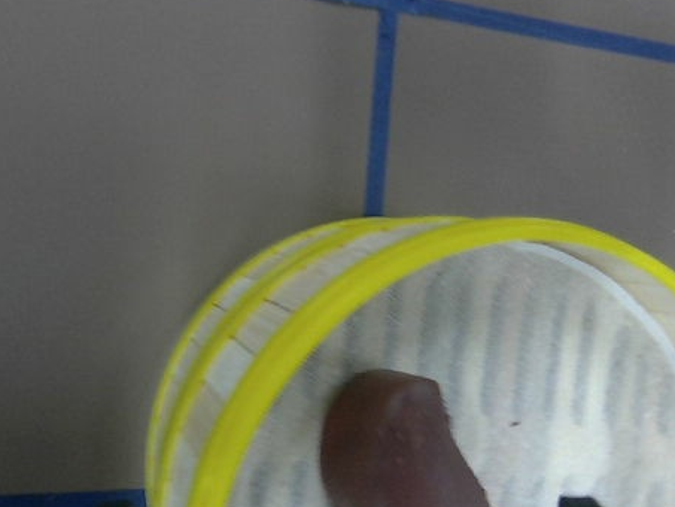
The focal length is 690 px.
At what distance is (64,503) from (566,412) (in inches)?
8.49

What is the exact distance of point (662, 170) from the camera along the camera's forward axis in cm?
39.8

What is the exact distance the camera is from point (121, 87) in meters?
0.297

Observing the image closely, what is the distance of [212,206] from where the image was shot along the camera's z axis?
0.313 meters

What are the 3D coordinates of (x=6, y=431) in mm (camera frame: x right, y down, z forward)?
(-142, 76, 286)

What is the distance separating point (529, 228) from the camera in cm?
22.7

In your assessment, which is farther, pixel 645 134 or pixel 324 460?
pixel 645 134

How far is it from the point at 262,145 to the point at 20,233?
114 mm

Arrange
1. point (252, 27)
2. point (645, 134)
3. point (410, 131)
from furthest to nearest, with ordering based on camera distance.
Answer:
point (645, 134) > point (410, 131) > point (252, 27)

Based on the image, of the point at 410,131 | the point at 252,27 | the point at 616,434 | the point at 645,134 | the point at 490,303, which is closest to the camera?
the point at 490,303

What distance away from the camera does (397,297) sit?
0.242m

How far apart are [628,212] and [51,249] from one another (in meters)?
0.301

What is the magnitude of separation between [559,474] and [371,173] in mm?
157

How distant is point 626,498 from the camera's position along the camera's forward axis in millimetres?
286

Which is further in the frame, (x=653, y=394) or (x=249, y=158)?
(x=249, y=158)

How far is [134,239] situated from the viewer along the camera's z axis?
30.2 cm

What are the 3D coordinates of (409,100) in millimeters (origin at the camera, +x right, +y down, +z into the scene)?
(35, -75, 344)

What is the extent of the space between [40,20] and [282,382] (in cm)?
19.4

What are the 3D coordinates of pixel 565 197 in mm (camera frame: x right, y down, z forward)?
(121, -30, 377)

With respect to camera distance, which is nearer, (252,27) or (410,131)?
(252,27)

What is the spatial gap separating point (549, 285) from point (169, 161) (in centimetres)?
16.9

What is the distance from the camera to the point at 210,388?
0.750 feet

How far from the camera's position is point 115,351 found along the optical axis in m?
0.300
